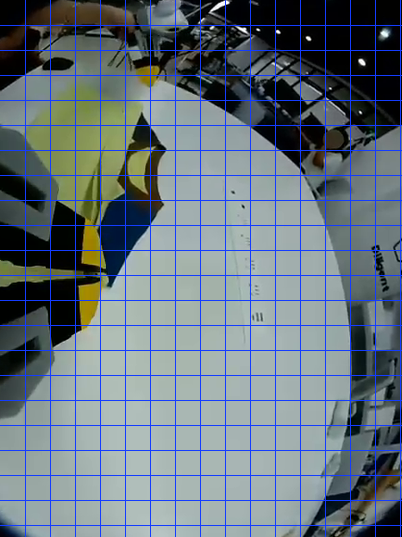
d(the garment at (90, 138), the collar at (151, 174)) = 0.111 meters
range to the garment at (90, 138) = 0.202 meters
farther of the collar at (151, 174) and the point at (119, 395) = the collar at (151, 174)
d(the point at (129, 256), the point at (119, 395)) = 0.142 meters
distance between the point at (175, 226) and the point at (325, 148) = 1.873 meters
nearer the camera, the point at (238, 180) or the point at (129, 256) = the point at (129, 256)
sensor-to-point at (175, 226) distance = 0.248 meters
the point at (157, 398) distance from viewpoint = 0.165 meters
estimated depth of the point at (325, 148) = 1.283 meters
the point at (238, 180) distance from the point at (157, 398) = 0.403 meters
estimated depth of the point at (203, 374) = 0.203 meters
